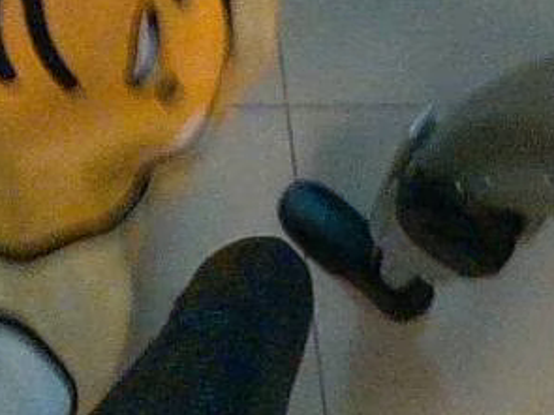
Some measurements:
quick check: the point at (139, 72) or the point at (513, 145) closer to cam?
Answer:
the point at (139, 72)
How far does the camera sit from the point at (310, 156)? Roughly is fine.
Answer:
0.77 meters
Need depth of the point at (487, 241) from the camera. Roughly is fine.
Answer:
0.46 meters
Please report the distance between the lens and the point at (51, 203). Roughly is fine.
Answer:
0.24 meters
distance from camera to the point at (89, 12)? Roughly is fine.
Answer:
0.23 meters
